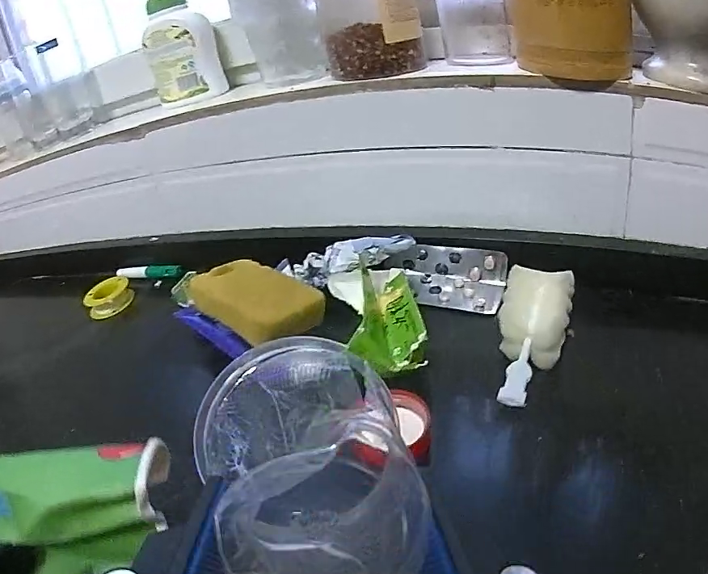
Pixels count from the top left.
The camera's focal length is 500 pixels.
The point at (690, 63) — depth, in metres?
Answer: around 0.285 metres
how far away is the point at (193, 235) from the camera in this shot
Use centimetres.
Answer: around 51.5 centimetres
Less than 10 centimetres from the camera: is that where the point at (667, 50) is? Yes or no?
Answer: no
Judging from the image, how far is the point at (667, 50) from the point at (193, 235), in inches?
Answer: around 19.0 inches
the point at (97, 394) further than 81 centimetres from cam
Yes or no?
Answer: no
